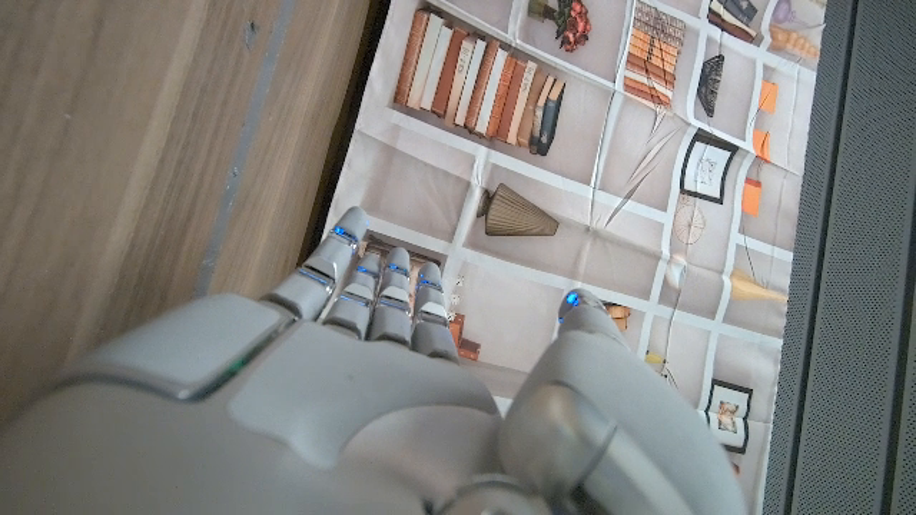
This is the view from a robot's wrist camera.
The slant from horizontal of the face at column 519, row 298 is 89°.
